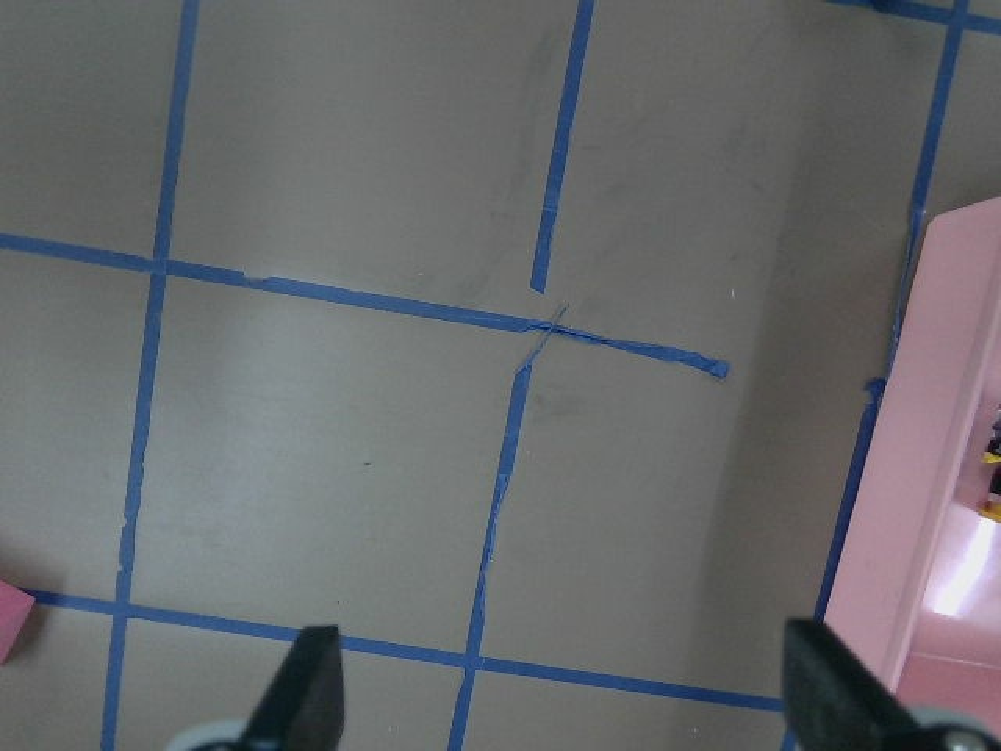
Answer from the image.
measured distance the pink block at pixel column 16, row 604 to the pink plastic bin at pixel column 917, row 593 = 55.9 centimeters
